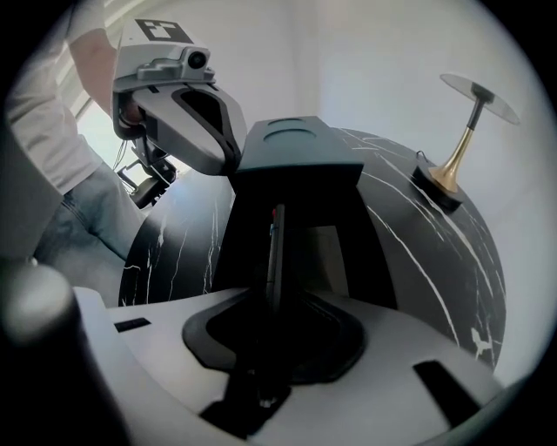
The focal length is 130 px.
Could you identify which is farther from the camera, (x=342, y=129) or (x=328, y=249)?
(x=342, y=129)

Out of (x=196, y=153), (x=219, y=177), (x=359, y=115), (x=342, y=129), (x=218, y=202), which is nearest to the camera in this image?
(x=196, y=153)

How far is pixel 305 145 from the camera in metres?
0.147

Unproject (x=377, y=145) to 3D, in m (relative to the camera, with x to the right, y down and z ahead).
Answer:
(0.273, -0.212, 0.289)

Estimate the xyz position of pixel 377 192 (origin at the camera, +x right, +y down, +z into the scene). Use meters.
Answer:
(0.157, -0.047, 0.181)

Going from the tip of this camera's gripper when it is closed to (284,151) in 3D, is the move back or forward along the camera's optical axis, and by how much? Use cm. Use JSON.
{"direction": "forward", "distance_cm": 3.5}

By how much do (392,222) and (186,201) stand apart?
0.343 meters

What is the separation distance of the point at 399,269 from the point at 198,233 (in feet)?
0.844

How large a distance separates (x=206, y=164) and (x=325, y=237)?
142 mm

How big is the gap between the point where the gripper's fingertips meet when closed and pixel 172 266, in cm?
14.4

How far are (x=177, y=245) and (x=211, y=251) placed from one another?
6.8cm

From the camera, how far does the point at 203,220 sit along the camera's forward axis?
187 millimetres

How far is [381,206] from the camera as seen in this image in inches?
6.42

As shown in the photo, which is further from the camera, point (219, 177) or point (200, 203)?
point (219, 177)

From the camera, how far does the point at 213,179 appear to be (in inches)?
10.05

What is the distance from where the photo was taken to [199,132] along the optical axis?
0.210 ft

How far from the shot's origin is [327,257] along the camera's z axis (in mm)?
141

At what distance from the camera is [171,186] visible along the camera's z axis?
276mm

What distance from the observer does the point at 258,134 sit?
197mm

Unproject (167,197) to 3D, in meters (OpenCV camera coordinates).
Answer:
(-0.260, -0.056, 0.249)

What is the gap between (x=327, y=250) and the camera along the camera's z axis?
146mm

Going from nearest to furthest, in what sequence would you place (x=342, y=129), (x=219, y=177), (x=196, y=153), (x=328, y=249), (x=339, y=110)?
1. (x=196, y=153)
2. (x=328, y=249)
3. (x=219, y=177)
4. (x=342, y=129)
5. (x=339, y=110)

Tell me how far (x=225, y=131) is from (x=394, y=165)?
338 millimetres

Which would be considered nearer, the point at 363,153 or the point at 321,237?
the point at 321,237

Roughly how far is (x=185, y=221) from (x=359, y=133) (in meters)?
0.531

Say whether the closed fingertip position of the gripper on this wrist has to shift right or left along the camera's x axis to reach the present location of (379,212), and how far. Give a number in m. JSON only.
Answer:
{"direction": "right", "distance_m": 0.144}

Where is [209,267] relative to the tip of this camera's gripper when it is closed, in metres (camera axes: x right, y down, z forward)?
(-0.076, 0.002, 0.034)
